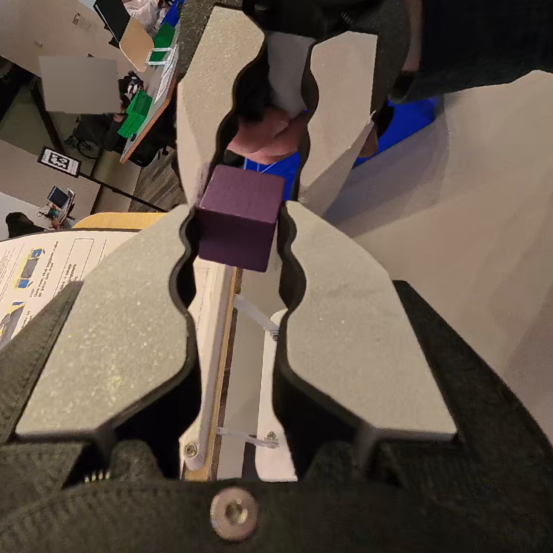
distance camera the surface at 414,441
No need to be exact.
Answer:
7 centimeters
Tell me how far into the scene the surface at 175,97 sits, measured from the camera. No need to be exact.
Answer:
235 centimeters
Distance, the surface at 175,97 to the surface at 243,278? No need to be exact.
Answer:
209 centimeters
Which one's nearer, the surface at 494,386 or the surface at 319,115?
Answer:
the surface at 494,386
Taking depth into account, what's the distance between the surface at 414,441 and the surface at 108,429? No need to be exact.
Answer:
5 centimeters
